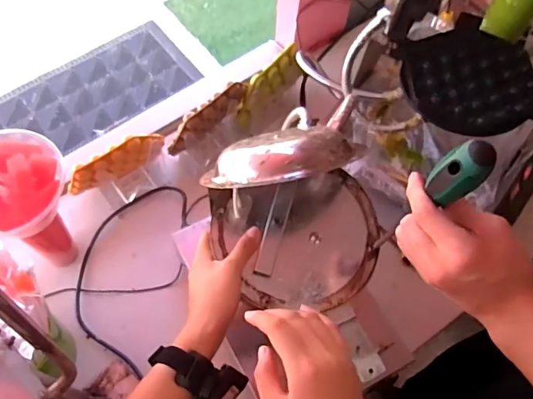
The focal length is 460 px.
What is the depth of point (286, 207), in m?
0.443
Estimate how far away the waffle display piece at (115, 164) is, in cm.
75.4
